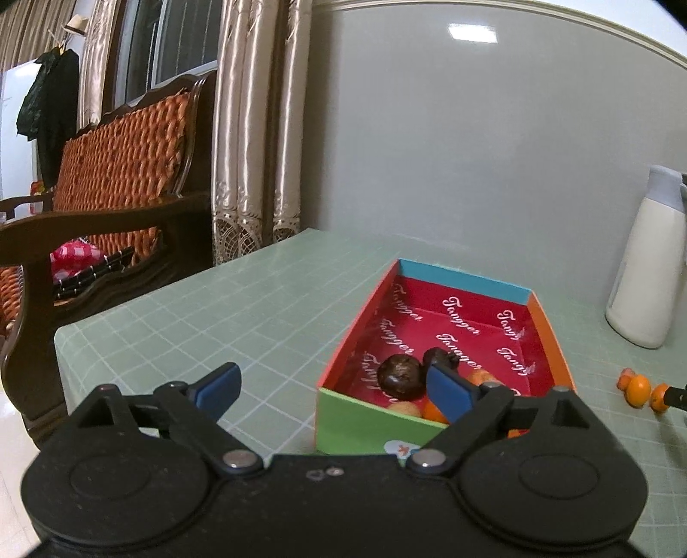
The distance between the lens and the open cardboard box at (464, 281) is 35.3cm.
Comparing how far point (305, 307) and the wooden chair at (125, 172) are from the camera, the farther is the wooden chair at (125, 172).
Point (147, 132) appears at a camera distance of 74.3cm.
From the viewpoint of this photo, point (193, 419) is 7.3cm away.
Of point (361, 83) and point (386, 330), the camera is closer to point (386, 330).
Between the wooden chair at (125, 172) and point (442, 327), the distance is 100.9cm.
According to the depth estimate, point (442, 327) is 34.8cm from the camera.
